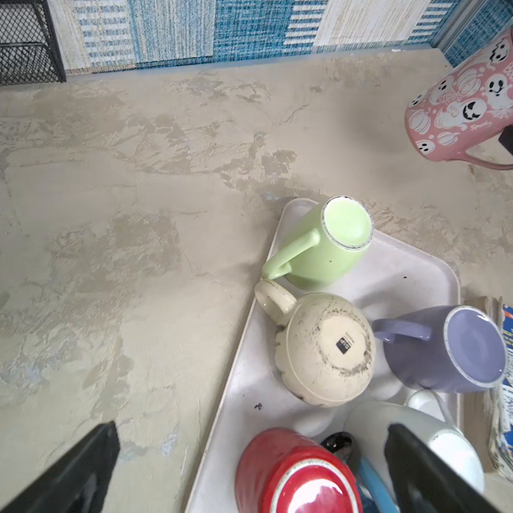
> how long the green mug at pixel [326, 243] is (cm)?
11.7
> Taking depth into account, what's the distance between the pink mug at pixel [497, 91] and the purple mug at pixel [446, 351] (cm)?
24.8
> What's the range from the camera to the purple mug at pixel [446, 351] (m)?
0.279
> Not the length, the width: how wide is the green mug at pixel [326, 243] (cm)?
7.1
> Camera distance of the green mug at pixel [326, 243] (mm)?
280
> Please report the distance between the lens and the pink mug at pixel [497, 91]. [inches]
11.3
